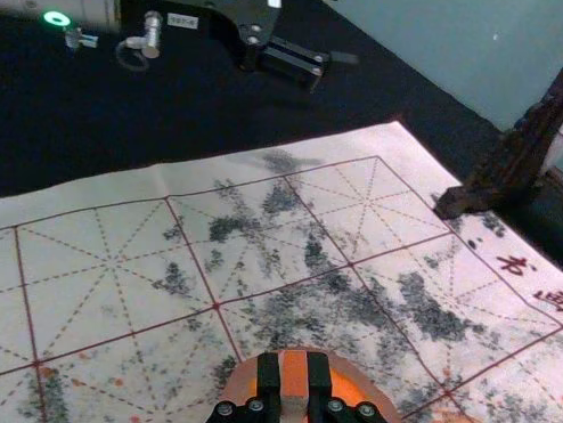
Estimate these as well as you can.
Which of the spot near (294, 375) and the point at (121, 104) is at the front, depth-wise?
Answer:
The spot near (294, 375).
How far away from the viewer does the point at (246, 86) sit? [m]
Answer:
About 0.460m.
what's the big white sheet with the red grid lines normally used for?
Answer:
practising calligraphy
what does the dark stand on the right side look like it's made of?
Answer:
it looks like dark wood.
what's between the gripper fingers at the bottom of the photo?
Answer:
something orange
